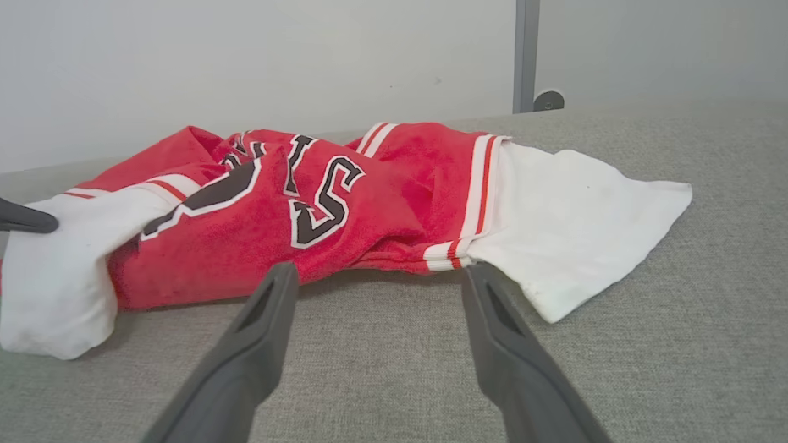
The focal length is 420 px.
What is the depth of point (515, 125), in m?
0.35
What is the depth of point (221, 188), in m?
0.19
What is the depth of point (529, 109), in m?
0.63
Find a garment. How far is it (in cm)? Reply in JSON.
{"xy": [422, 199], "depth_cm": 24.9}
